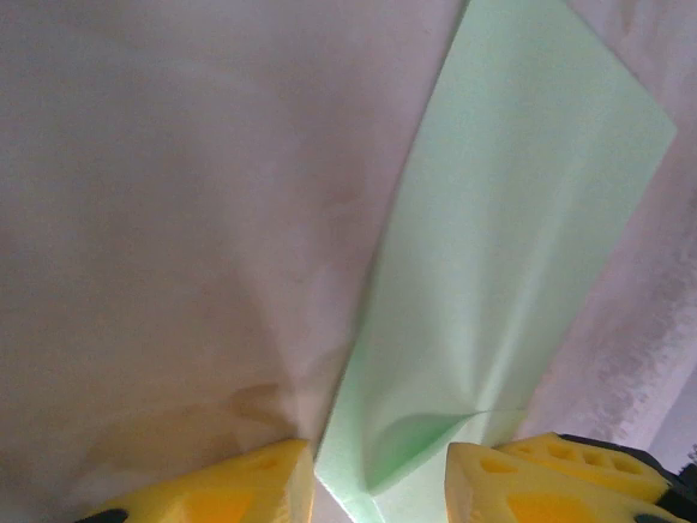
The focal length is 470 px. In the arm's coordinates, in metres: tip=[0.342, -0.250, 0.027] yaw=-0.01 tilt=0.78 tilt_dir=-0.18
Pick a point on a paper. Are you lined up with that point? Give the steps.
Paper: pixel (515, 240)
Where the gripper would land if it went straight down: (343, 432)
Error right in the image ≈ 0.055 m
Error up in the image ≈ 0.028 m
Image right, in the arm's axes = (cos(yaw), sin(yaw)) = (cos(-0.01), sin(-0.01)) = (1.000, -0.010)
Image up, in the arm's axes = (-sin(yaw), cos(yaw)) = (0.010, 1.000)
Move = error right · image right + error up · image up = 0.055 · (1.000, -0.010) + 0.028 · (0.010, 1.000) = (0.055, 0.027) m
Target = tip + move = (0.342, -0.250) + (0.055, 0.027) = (0.397, -0.223) m
Length of the move = √(0.055² + 0.027²) = 0.061 m
Lined up (within 0.02 m)? 0.061 ≥ 0.02, so no
